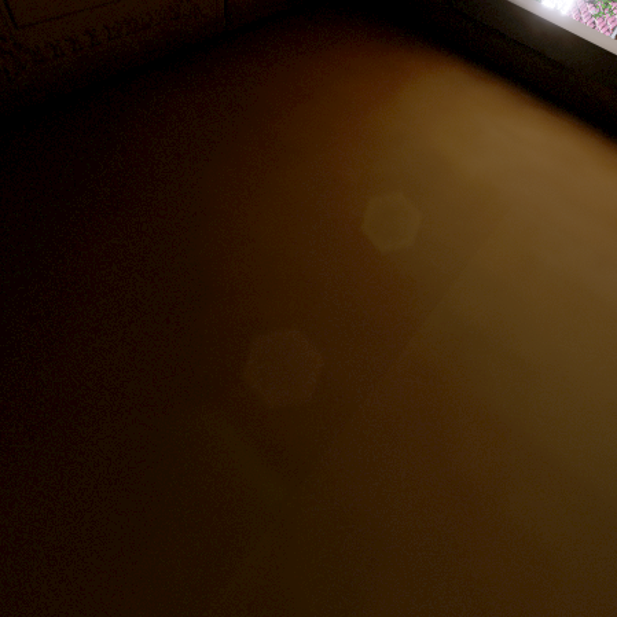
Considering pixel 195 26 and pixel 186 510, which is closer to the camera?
pixel 186 510

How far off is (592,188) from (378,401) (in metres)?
1.27

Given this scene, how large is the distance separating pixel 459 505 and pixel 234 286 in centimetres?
74

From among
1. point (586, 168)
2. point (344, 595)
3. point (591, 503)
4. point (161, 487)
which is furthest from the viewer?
point (586, 168)

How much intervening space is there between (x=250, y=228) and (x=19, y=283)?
57 centimetres

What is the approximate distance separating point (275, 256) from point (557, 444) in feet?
2.82

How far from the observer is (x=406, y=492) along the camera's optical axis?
37.1 inches

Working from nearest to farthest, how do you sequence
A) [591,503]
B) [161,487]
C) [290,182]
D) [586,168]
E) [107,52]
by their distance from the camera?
[161,487]
[591,503]
[290,182]
[107,52]
[586,168]

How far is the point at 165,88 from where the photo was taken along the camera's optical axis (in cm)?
156

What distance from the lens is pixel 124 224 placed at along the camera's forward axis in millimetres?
1223

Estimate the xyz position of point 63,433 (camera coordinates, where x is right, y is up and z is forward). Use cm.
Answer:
(-48, -25, 94)

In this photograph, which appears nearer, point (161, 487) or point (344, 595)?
point (344, 595)

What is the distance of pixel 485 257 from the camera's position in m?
1.32

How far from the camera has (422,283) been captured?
4.07ft

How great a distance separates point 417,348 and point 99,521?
768 mm

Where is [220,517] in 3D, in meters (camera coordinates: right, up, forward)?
(-0.16, -0.40, 0.89)

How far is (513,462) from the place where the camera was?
1001 mm

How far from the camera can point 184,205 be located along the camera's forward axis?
129 centimetres

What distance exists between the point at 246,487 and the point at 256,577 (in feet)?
0.51

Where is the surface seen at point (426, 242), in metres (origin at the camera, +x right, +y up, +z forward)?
(0.37, 0.21, 1.33)

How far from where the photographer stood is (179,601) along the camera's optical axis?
815mm

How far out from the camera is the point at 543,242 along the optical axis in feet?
4.57
